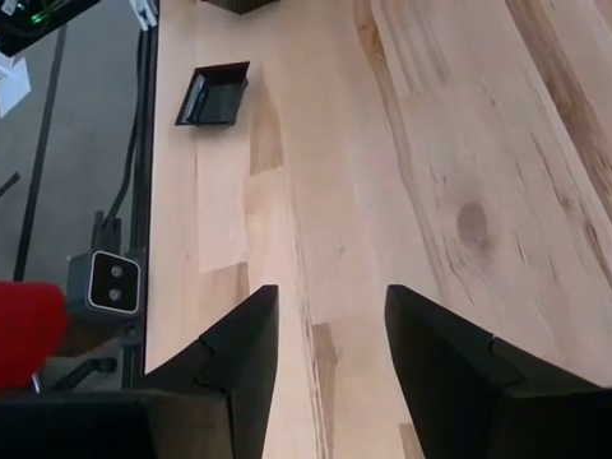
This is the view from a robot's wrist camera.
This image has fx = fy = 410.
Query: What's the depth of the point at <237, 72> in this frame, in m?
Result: 0.359 meters
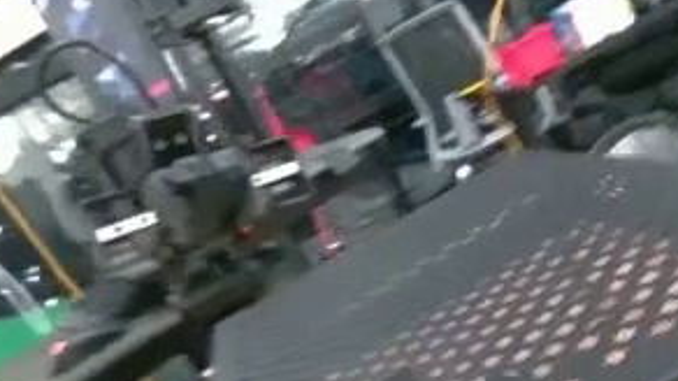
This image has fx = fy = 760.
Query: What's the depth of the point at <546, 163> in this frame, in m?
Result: 0.421 meters
